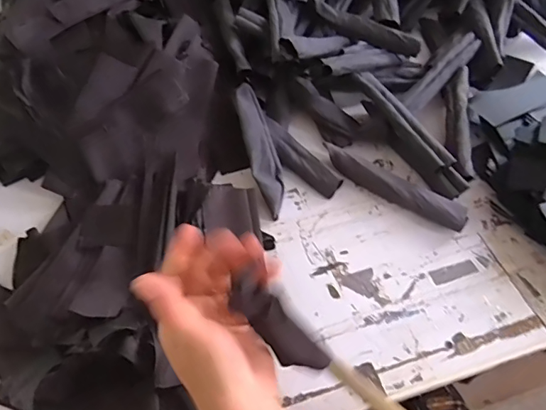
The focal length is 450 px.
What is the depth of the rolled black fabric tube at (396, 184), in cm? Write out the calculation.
Endpoints: (329, 158), (466, 222)
Actual size: about 18.0 cm
Size in pixels = sqrt((466 - 329)^2 + (222 - 158)^2) = 151 px
Depth = focal length * actual size / size in pixels = 450 * 18.0 / 151 = 53.6 cm
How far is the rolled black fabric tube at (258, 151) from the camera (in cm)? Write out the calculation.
Endpoints: (245, 83), (278, 217)
Actual size: about 17.5 cm
Size in pixels = sqrt((278 - 245)^2 + (217 - 83)^2) = 138 px
Depth = focal length * actual size / size in pixels = 450 * 17.5 / 138 = 57.1 cm
